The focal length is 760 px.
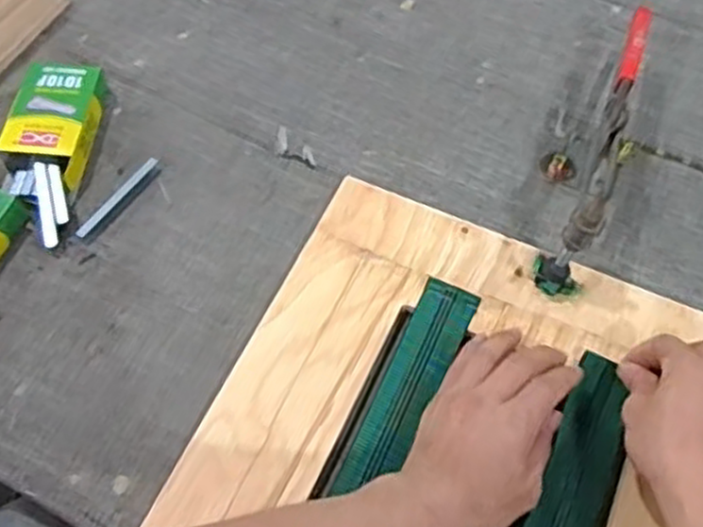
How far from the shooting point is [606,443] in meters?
0.595

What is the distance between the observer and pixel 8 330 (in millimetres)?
645

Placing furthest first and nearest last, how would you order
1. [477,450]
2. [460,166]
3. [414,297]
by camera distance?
[460,166] > [414,297] > [477,450]

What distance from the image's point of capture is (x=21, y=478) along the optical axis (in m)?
0.590

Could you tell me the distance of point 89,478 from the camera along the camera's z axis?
0.594 metres

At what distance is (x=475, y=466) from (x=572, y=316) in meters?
0.185

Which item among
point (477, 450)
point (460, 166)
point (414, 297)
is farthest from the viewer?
point (460, 166)

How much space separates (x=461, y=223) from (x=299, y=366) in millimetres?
198

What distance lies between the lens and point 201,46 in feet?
2.612

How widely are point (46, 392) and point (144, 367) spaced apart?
0.080 meters

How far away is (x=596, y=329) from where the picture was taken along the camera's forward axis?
64.7 centimetres

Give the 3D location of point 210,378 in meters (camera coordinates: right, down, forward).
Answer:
(-0.115, 0.092, 0.625)

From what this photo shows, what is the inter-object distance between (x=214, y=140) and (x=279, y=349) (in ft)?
0.755

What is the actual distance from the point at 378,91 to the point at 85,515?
18.60 inches

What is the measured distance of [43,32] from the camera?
2.595ft

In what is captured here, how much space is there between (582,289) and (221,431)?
1.063 feet

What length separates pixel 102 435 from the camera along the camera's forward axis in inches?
24.00

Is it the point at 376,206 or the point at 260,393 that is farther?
the point at 376,206

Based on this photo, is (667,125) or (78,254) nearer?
(78,254)

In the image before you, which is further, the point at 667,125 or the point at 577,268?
the point at 667,125

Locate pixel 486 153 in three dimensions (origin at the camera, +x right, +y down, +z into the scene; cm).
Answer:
(13.2, -11.0, 74.3)

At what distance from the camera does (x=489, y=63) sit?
31.53 inches

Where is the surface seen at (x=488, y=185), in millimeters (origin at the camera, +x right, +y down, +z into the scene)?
(131, -76, 727)
